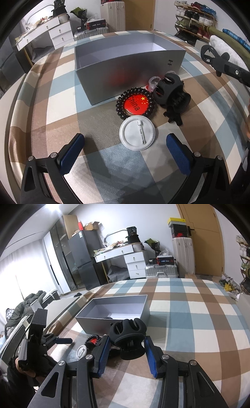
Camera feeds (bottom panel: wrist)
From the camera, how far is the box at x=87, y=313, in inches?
11 in.
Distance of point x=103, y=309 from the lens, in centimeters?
32 cm.
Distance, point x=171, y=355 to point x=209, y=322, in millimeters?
145 mm.
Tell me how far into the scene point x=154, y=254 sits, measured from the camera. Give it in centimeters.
161 cm.
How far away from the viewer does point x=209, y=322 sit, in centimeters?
19 cm.
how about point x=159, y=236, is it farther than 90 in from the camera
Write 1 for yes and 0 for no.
0
